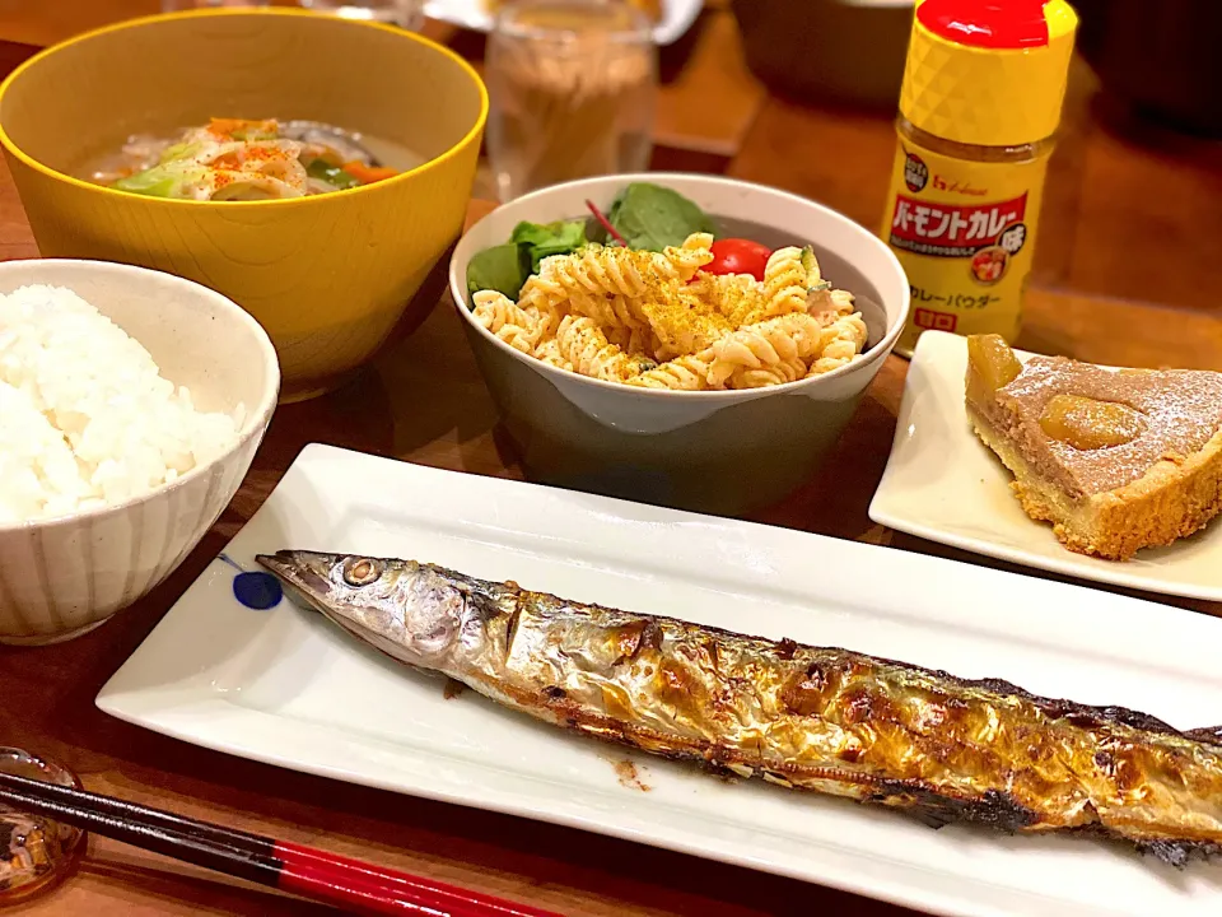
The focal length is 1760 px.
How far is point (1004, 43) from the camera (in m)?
0.525
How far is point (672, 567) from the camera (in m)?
0.475
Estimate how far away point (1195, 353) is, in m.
0.604
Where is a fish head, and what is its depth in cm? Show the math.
Position in the image: (379, 601)
Edges: (260, 555), (458, 632)
Apparent size = √((458 - 260)² + (632 - 555)²) = 212 px
Physical size ≈ 5.4 cm
Distance from the camera = focal length × physical size / apparent size = 1760 × 5.4 / 212 = 44.8 cm
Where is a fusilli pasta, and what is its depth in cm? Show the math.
Position in the image: (679, 317)
Edges: (472, 310), (862, 325)
Apparent size = √((862 - 472)² + (325 - 310)²) = 390 px
Physical size ≈ 11.2 cm
Distance from the camera = focal length × physical size / apparent size = 1760 × 11.2 / 390 = 50.5 cm
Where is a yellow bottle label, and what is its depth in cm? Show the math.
Position in the image: (962, 240)
Edges: (960, 161), (968, 334)
Apparent size = √((968 - 960)² + (334 - 161)²) = 173 px
Physical size ≈ 5.5 cm
Distance from the camera = focal length × physical size / apparent size = 1760 × 5.5 / 173 = 56.0 cm
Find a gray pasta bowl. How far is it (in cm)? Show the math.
Position in the image: (682, 422)
Edges: (499, 406), (904, 319)
Apparent size = √((904 - 499)² + (406 - 319)²) = 414 px
Physical size ≈ 11.7 cm
Distance from the camera = focal length × physical size / apparent size = 1760 × 11.7 / 414 = 49.7 cm
